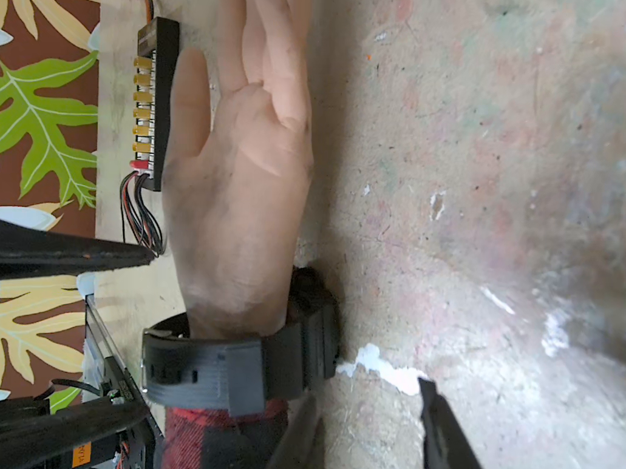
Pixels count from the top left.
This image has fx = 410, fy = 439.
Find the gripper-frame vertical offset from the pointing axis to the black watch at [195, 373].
Down 1.5 in.
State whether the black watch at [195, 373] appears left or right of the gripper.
Left.
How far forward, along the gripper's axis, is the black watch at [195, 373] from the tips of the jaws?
1.7 in.
